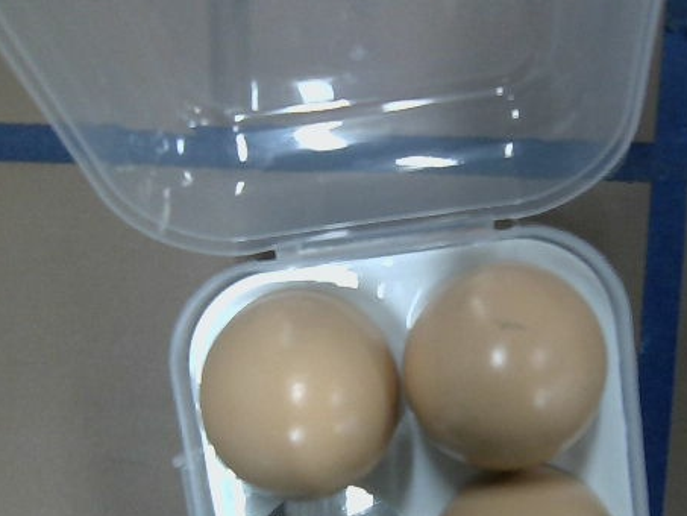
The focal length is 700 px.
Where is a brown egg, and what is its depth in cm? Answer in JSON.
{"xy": [299, 383], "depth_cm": 13.4}
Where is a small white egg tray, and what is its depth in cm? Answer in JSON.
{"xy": [390, 283], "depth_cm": 15.5}
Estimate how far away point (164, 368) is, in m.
0.190
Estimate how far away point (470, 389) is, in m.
0.131
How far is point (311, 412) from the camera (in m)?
0.133
